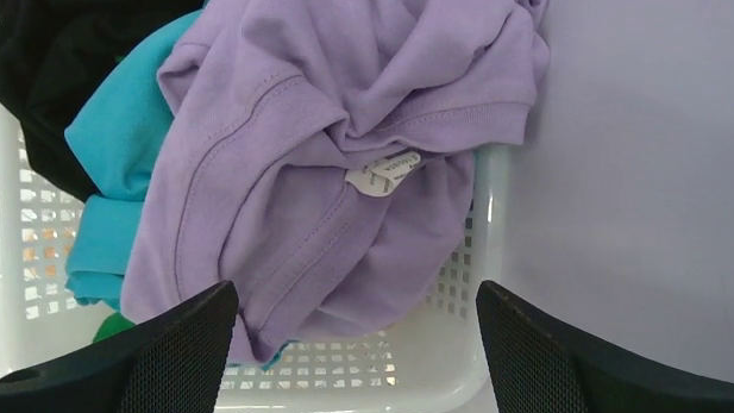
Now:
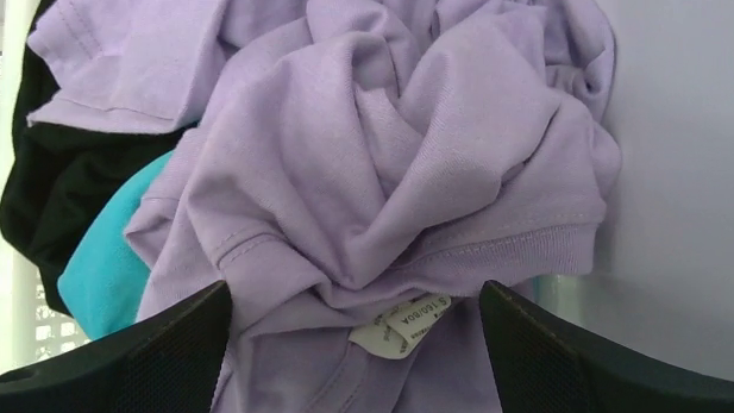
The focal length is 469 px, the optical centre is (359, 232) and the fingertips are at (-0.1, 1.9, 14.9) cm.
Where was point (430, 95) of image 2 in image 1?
out of view
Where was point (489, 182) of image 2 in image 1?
[464, 56]
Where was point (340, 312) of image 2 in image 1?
[344, 155]
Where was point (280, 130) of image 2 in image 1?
out of view
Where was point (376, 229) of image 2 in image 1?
[380, 84]
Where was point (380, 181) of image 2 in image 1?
[378, 51]
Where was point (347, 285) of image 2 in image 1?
[350, 133]
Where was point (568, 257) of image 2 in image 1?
[508, 129]
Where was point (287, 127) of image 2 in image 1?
out of view
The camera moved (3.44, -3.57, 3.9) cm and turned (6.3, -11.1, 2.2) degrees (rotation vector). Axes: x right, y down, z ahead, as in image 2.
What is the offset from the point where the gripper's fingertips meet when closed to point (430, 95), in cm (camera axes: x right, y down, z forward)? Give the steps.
Match in image 1: out of view, so can't triangulate
Depth ≈ 13.7 cm
Right of the camera = (x - centre x) · depth / focal length = (430 - 359) · 13.7 / 469 = 2.1 cm
Down from the camera = (y - centre y) · depth / focal length = (95 - 232) · 13.7 / 469 = -4.0 cm
From the fingertips = (right, down, depth) - fingertips = (2.1, -4.0, 13.7) - (-0.1, 1.9, 14.9) = (2.2, -5.9, -1.2) cm
Would the fingertips close on that exact spot? no
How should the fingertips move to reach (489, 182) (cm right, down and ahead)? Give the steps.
Match in image 1: (464, 56)
Lens distortion: small
Without the rotation = (464, 56) rotated by (-6.3, 11.1, -2.2) degrees = (553, 98)
Shift in y = 98 - 182 = -84 px
Pixels from centre = 98 - 232 = -134 px
Depth = (focal length · move down - pixels from centre · move ahead) / shift = (469 · (-3.57) - (-134) · 3.9) / (-84) = (-1674.33 - (-522.6)) / (-84) = -1151.73 / (-84) = 13.7 cm
Right of the camera = (x - centre x) · depth / focal length = (489 - 359) · 13.7 / 469 = 3.8 cm
Down from the camera = (y - centre y) · depth / focal length = (182 - 232) · 13.7 / 469 = -1.5 cm
From the fingertips = (right, down, depth) - fingertips = (3.8, -1.5, 13.7) - (-0.1, 1.9, 14.9) = (3.9, -3.4, -1.2) cm
Would the fingertips close on that exact spot? no
